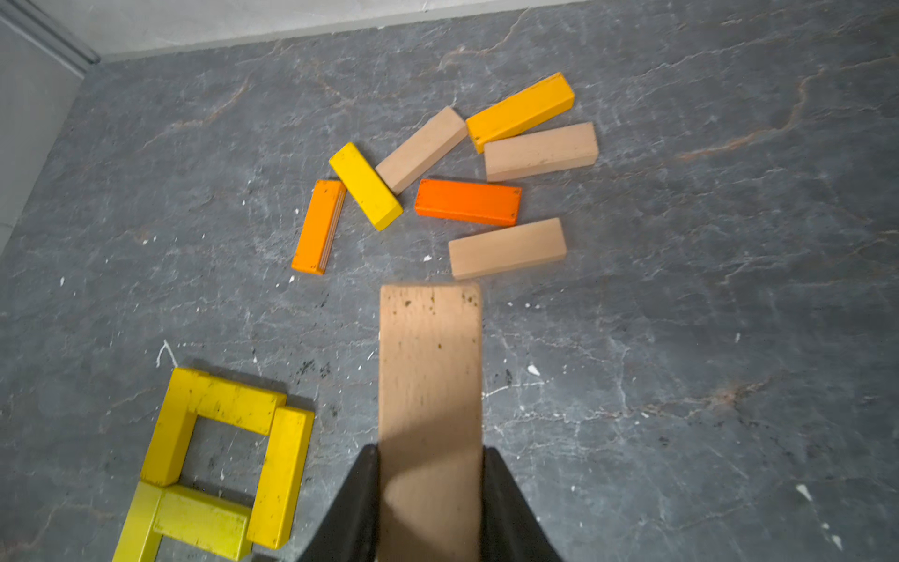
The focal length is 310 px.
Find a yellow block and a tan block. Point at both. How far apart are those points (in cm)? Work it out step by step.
Yellow block: at (544, 100), depth ≈ 27.6 cm
Tan block: at (566, 147), depth ≈ 26.0 cm
Difference across the image ≈ 4.6 cm
Depth difference = 27.6 - 26.0 = 1.6 cm
Straight-line distance = sqrt(difference across the image^2 + depth difference^2) = sqrt(4.6^2 + 1.6^2) = 4.9 cm
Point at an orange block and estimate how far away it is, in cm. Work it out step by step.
Location: (482, 203)
Edge pixels: (417, 195), (518, 208)
Size in pixels = sqrt((518 - 417)^2 + (208 - 195)^2) = 102 px
True size ≈ 8.8 cm
Distance from the camera = focal length * true size / size in pixels = 310 * 8.8 / 102 = 26.7 cm
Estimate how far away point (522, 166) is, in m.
0.27
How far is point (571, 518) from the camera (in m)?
0.21
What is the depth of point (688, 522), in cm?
19.4
